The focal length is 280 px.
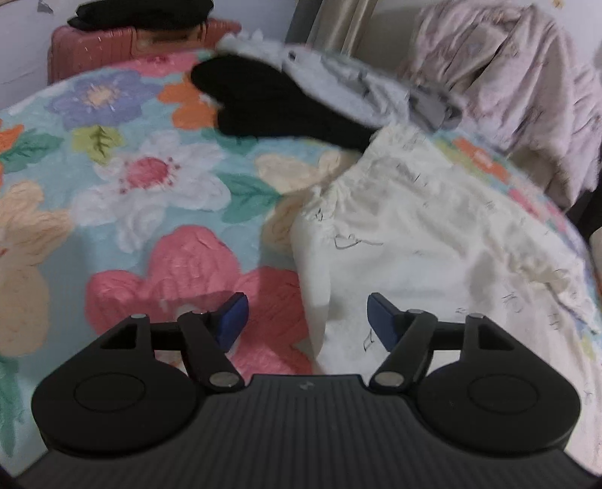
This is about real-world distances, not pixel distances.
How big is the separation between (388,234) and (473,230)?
0.118 metres

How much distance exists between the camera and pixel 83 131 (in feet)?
0.689

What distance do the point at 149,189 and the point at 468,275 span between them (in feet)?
0.937

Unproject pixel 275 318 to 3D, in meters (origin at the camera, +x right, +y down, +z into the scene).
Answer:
(-0.018, 0.050, 0.163)

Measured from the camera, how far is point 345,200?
24.0 cm

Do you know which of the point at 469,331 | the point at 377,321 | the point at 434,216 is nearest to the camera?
the point at 469,331

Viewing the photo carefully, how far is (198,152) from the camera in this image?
0.236m

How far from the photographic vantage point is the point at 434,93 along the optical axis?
0.643 meters

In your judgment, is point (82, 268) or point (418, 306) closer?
point (82, 268)

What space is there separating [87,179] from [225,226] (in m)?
0.133

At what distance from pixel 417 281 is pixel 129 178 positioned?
0.247 m

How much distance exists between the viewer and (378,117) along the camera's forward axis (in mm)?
382

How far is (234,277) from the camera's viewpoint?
0.560ft

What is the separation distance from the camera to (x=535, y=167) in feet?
2.602

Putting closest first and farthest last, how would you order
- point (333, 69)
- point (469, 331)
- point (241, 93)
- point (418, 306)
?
point (469, 331)
point (418, 306)
point (241, 93)
point (333, 69)

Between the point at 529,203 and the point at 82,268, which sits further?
the point at 529,203

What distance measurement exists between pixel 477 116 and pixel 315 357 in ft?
2.673

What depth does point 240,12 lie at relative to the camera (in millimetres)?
768

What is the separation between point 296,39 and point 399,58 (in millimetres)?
500

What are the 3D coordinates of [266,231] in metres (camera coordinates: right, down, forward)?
(-0.028, -0.002, 0.202)

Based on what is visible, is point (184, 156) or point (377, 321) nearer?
point (377, 321)

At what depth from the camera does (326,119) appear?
0.336 meters

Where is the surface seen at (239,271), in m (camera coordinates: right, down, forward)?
(-0.042, 0.023, 0.174)
